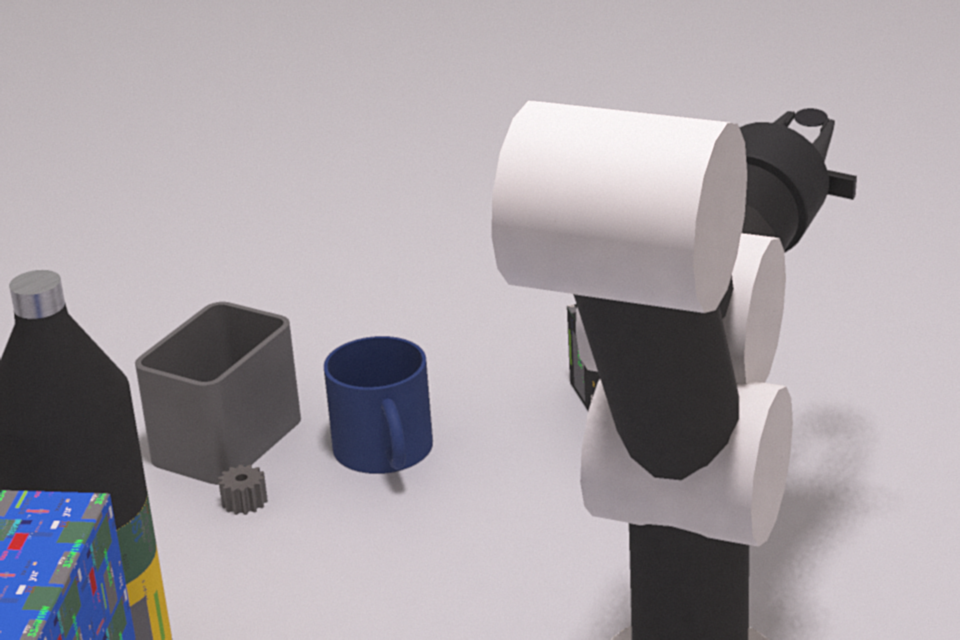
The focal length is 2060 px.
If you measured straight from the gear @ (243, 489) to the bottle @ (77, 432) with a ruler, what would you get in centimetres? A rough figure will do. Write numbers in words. Thirty-two centimetres
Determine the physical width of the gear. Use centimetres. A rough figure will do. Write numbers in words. Three centimetres
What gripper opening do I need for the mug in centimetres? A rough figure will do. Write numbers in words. Eight centimetres
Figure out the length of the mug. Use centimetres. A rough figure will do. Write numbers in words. Eleven centimetres
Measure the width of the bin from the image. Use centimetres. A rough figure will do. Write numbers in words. Twelve centimetres
